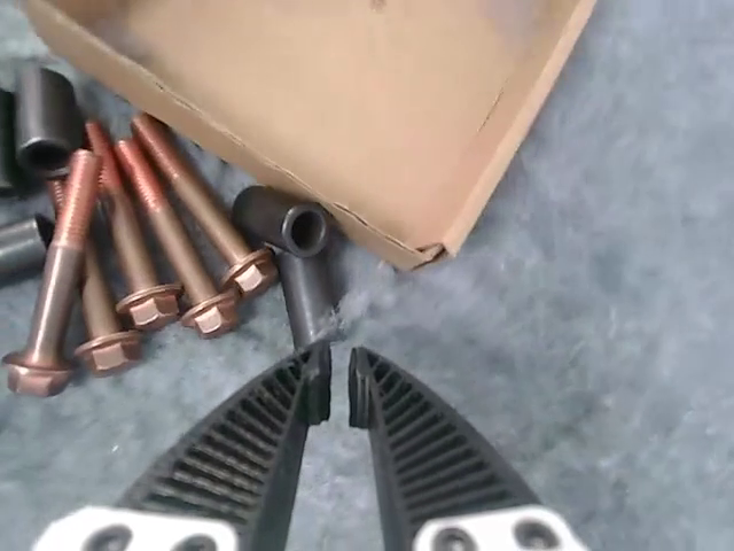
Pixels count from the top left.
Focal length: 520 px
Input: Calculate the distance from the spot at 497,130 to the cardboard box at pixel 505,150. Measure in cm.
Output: About 2.2 cm, straight-line.
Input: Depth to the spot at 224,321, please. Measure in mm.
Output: Maybe 166 mm.
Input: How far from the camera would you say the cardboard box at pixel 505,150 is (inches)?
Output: It's about 6.4 in away.
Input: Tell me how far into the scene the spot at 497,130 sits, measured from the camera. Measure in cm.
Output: Approximately 18.1 cm.
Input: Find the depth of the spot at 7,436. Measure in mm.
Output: The spot at 7,436 sits about 164 mm away.
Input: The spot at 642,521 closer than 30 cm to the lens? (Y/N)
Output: Y
